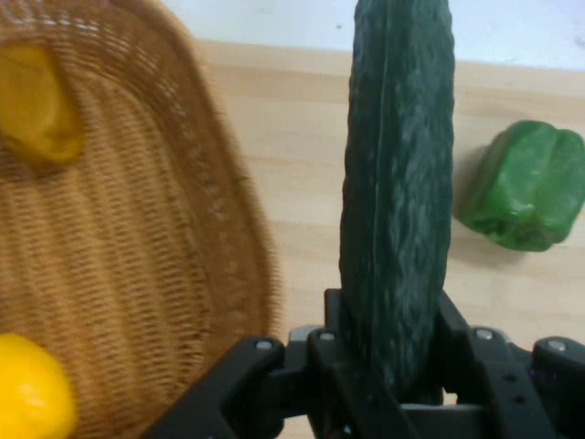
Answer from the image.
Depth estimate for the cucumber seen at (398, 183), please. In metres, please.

roughly 0.141m

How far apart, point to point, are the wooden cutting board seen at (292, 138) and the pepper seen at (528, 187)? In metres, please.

roughly 0.166m

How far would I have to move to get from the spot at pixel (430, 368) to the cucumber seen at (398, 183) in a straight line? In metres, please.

roughly 0.049m

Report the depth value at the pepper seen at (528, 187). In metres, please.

roughly 0.356m

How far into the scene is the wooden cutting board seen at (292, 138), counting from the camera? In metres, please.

roughly 0.413m

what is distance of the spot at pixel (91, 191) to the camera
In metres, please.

roughly 0.393m

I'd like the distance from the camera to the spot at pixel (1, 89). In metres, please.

roughly 0.351m

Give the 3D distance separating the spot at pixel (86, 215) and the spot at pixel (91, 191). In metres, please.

roughly 0.017m

